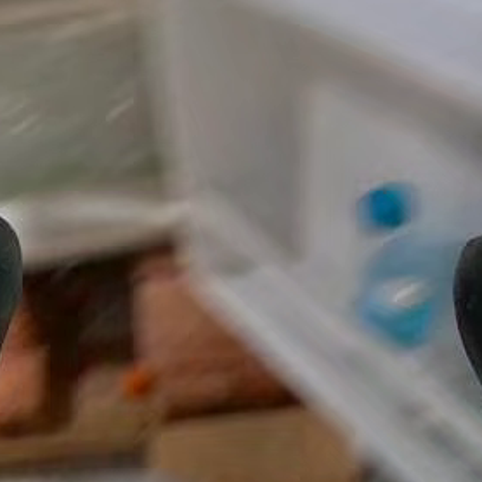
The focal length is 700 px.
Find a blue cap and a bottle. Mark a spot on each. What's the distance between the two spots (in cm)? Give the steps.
Blue cap: pixel (387, 208), depth ≈ 44.8 cm
Bottle: pixel (403, 304), depth ≈ 47.5 cm
Gap across the image ≈ 6.7 cm
Depth gap = 47.5 - 44.8 = 2.7 cm
Distance = √(gap across the image² + depth gap²) = √(6.7² + 2.7²) = 7.2 cm
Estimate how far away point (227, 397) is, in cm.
85.4
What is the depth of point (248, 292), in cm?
63.4
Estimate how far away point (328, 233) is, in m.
0.623
